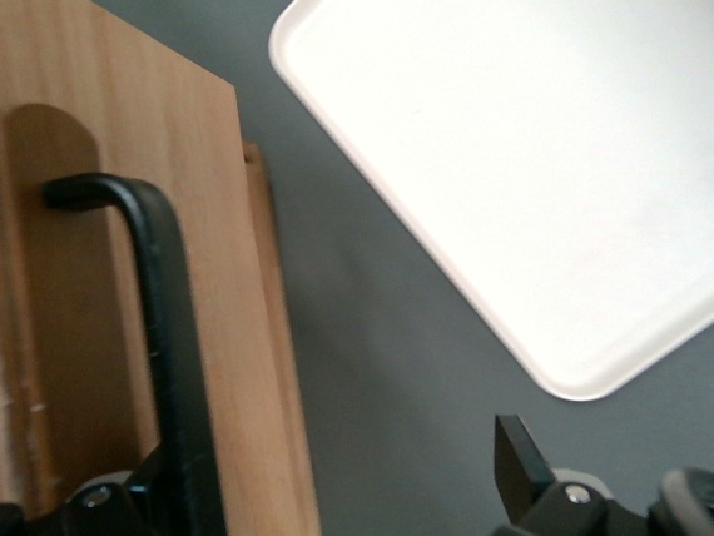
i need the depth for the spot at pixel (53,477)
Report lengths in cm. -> Around 12.7 centimeters.
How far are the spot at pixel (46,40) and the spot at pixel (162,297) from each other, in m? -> roughly 0.095 meters
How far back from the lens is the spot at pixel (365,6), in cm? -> 38.1 centimeters from the camera.
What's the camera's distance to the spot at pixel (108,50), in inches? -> Roughly 6.8 inches.
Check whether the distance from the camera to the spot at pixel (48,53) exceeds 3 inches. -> yes
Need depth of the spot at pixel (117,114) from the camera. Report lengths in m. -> 0.171 meters.
